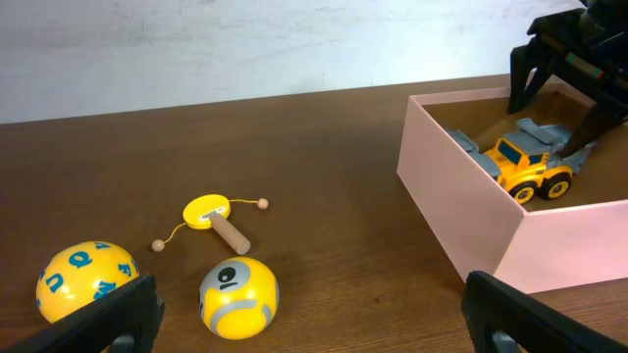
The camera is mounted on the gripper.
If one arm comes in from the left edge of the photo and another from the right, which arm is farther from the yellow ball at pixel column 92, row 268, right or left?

Right

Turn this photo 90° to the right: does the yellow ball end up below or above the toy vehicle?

Above

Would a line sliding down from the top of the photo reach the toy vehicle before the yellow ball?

Yes

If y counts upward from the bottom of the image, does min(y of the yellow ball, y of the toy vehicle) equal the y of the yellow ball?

Yes

